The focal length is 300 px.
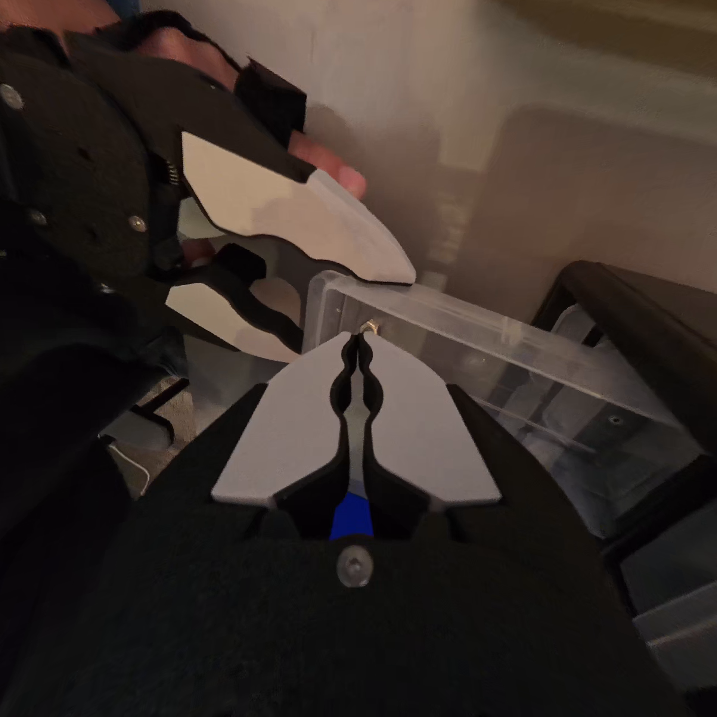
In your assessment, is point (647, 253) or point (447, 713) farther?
point (647, 253)

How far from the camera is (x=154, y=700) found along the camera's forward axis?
3.7 centimetres

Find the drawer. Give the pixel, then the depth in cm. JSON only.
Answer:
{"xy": [504, 349], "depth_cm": 10.9}

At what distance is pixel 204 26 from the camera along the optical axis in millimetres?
196

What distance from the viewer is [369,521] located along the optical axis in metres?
0.380

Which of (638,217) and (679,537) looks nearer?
(679,537)

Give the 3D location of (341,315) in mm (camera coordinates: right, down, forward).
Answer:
(-8, -19, 134)

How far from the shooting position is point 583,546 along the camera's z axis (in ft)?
0.182

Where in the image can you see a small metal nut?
(366, 325)

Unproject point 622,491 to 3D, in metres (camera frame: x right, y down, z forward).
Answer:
(0.103, 0.052, 0.118)

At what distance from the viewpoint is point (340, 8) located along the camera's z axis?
173mm

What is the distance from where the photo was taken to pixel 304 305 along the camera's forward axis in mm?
281

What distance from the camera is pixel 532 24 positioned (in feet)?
0.507

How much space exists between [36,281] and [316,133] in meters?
0.247

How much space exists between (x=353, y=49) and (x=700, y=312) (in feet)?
0.750

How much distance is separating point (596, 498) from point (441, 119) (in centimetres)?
22.0

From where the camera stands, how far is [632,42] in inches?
5.83

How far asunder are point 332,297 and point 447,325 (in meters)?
0.047
